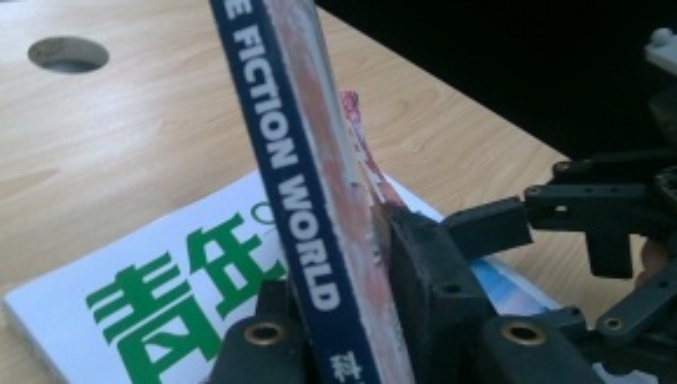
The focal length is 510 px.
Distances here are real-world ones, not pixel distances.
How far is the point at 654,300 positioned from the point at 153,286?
0.588 ft

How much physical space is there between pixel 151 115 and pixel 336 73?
0.530 ft

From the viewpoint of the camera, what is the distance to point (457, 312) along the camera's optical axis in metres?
0.079

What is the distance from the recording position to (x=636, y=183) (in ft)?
0.741

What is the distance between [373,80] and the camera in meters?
0.420

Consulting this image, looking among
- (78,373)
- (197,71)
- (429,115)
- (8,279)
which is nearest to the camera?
(78,373)

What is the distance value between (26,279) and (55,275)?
0.086ft

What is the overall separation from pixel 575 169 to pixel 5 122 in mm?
296

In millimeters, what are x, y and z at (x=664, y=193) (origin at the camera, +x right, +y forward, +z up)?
(127, 204, -1)

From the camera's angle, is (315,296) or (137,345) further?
(137,345)

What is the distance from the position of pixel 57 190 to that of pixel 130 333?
105 millimetres

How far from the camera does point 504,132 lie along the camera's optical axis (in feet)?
1.357

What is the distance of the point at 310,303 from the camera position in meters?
0.062

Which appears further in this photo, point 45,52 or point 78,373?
point 45,52

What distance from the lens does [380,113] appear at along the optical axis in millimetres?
383

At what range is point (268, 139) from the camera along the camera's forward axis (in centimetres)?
6.2

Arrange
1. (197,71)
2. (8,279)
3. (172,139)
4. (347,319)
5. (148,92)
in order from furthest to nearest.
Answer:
(197,71) → (148,92) → (172,139) → (8,279) → (347,319)

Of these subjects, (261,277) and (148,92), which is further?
(148,92)

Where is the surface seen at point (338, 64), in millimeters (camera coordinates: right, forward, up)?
(-1, 427, 105)

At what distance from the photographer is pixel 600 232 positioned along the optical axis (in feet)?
0.737

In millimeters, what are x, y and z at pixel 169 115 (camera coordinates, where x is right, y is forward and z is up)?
(-106, 315, 47)

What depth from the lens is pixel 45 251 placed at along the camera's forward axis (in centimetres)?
21.7

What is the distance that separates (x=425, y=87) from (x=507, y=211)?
22.2 centimetres
